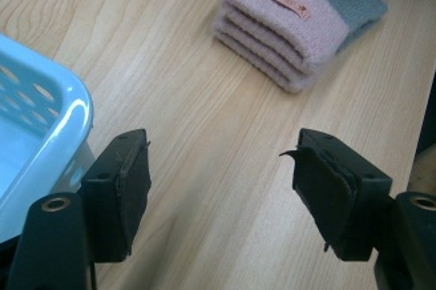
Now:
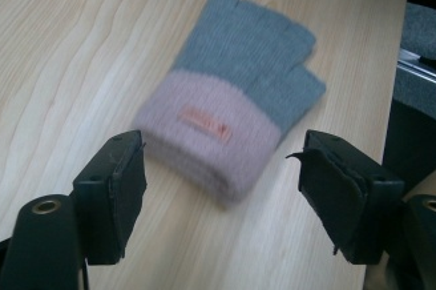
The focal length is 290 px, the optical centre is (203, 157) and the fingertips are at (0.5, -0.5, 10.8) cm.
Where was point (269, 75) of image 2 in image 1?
out of view
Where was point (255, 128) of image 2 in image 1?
[329, 17]
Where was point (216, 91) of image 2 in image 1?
out of view
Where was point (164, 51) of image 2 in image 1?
out of view
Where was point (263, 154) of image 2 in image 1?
[335, 39]
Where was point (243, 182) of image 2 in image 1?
[317, 57]
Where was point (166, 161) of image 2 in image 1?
[237, 49]
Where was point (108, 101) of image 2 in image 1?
out of view
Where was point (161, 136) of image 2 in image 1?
[248, 6]
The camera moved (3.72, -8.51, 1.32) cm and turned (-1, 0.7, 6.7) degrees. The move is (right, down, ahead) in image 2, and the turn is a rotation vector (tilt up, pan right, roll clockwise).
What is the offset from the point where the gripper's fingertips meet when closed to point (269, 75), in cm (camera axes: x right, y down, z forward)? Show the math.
Same point in image 1: out of view, so can't triangulate
Depth ≈ 19.9 cm
Right of the camera = (x - centre x) · depth / focal length = (269 - 203) · 19.9 / 290 = 4.5 cm
Down from the camera = (y - centre y) · depth / focal length = (75 - 157) · 19.9 / 290 = -5.6 cm
From the fingertips = (right, down, depth) - fingertips = (4.5, -5.6, 19.9) - (0.5, -0.5, 10.8) = (4.0, -5.1, 9.1) cm
Between the fingers? no
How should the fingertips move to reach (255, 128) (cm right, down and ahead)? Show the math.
Same point in image 1: (329, 17)
Lens distortion: small
With the camera's turn undone = (329, 17) rotated by (1, -0.7, -6.7) degrees = (308, -2)
Shift in y = -2 - 128 = -130 px
Pixels from centre = -2 - 157 = -159 px
Depth = (focal length · move down - pixels from centre · move ahead) / shift = (290 · (-8.51) - (-159) · 1.32) / (-130) = (-2467.9 - (-209.88)) / (-130) = -2258.02 / (-130) = 17.4 cm
Right of the camera = (x - centre x) · depth / focal length = (255 - 203) · 17.4 / 290 = 3.1 cm
Down from the camera = (y - centre y) · depth / focal length = (128 - 157) · 17.4 / 290 = -1.7 cm
From the fingertips = (right, down, depth) - fingertips = (3.1, -1.7, 17.4) - (0.5, -0.5, 10.8) = (2.6, -1.2, 6.6) cm
Between the fingers? no
